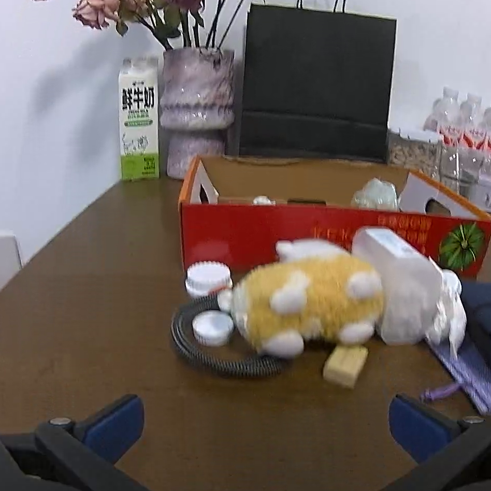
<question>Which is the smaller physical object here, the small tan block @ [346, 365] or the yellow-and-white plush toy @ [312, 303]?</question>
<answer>small tan block</answer>
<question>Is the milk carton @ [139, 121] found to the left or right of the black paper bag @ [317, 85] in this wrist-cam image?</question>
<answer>left</answer>
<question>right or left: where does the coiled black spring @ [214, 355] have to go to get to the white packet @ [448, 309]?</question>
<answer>right</answer>
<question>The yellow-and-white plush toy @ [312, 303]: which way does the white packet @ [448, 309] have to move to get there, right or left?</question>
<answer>left</answer>
